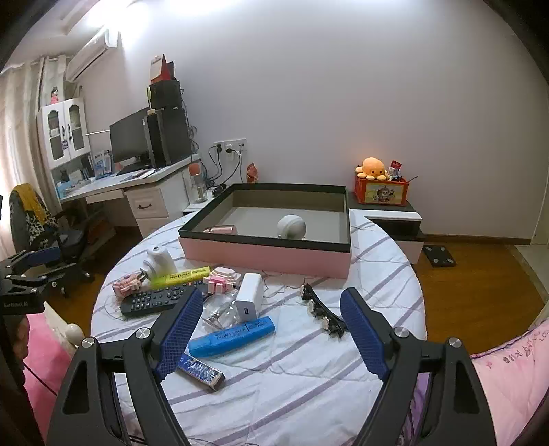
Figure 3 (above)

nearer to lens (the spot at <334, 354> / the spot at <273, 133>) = The spot at <334, 354>
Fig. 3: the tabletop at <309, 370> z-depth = 17.8 cm
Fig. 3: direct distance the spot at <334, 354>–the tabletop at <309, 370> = 3.2 cm
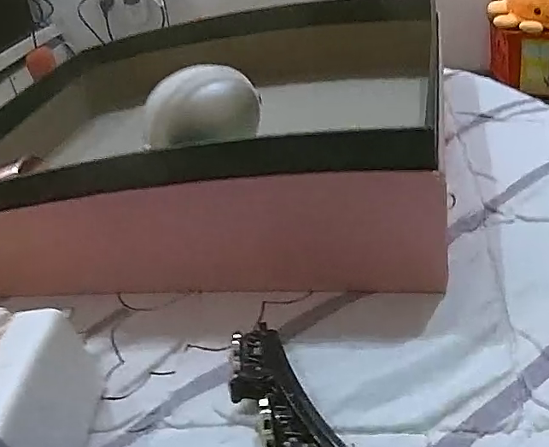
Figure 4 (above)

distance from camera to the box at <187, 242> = 18.6 cm
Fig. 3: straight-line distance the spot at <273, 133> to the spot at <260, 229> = 107.6 cm
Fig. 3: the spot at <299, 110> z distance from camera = 116.6 cm
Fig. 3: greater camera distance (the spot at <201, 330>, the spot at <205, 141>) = The spot at <205, 141>
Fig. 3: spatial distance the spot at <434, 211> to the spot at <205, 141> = 182.5 cm
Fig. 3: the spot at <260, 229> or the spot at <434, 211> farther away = The spot at <434, 211>
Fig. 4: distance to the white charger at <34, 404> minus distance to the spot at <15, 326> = -2.0 cm
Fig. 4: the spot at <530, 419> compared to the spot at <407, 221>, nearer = The spot at <530, 419>
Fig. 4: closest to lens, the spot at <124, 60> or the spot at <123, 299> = The spot at <123, 299>
